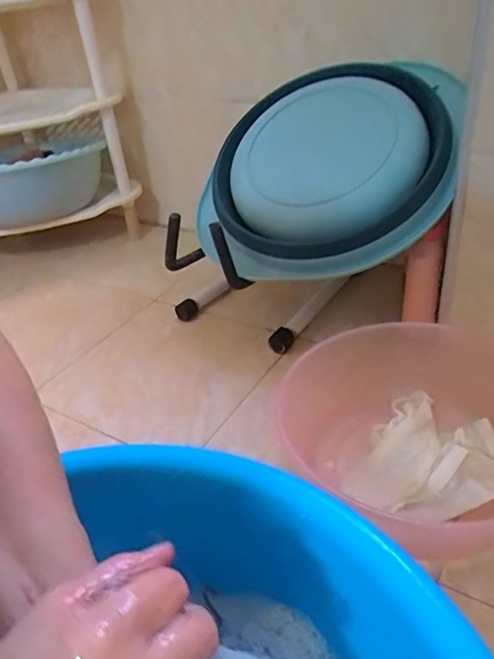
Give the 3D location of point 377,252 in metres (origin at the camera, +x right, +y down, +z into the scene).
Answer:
(0.165, -0.098, 0.655)

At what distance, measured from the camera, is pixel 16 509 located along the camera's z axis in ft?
0.924

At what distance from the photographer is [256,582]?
15.57 inches

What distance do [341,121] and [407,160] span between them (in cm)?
11.4

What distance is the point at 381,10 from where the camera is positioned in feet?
2.588

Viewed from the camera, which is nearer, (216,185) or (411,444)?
(411,444)

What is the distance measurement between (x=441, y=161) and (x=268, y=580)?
1.738 ft

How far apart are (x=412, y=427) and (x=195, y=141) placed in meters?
0.724

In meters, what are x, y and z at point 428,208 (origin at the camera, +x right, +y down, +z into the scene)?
(0.236, -0.158, 0.669)

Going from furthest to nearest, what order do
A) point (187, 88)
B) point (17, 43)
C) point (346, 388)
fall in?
point (17, 43) → point (187, 88) → point (346, 388)

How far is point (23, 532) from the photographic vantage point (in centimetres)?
27.9

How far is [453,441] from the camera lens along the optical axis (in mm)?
565

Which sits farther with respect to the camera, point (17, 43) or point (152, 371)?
point (17, 43)

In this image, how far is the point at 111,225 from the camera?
4.309 ft

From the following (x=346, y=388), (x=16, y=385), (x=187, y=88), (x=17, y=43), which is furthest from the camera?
(x=17, y=43)

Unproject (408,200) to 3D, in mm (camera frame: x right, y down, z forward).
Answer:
(214, -171, 681)

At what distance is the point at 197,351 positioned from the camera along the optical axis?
820 mm

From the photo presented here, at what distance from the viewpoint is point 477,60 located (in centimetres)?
53.6

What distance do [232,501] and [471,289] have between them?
1.621 ft

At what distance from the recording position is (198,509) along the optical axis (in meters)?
0.408

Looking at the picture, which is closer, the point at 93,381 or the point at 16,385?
the point at 16,385

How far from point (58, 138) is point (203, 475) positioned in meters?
1.146

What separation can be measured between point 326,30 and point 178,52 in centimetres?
34.2
